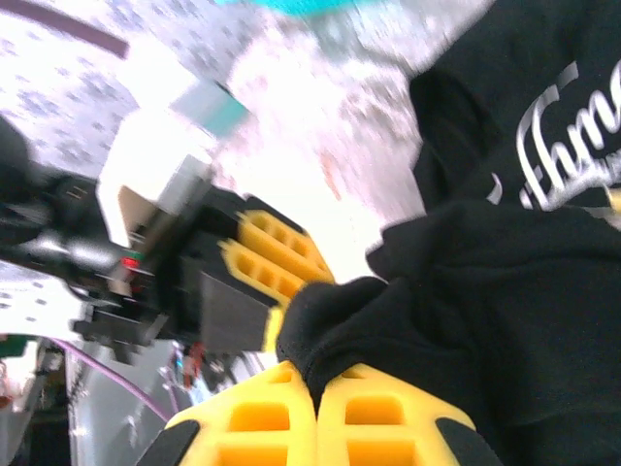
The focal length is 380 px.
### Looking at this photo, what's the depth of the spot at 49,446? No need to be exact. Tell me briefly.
The depth is 2.12 m.

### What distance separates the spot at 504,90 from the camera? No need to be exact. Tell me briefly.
Roughly 0.22 m from the viewpoint.

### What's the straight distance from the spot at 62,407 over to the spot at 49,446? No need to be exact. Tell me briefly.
My estimate is 0.47 m.

